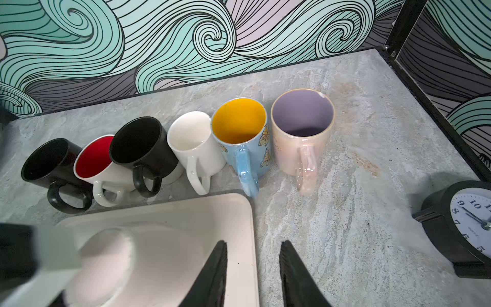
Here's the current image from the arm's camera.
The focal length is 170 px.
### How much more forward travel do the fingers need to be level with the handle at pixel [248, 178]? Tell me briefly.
Roughly 124 mm ahead of the tips.

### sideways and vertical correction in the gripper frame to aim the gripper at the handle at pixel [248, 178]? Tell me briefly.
The gripper should go 3 mm left and 43 mm down.

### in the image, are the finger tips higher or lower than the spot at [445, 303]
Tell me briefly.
The finger tips are higher in the image.

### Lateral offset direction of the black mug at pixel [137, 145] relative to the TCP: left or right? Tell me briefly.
Left!

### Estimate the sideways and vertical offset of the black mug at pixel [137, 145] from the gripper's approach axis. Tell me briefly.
You'd move 211 mm left and 49 mm down.

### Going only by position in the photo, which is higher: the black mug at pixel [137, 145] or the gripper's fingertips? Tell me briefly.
The black mug at pixel [137, 145] is higher in the photo.

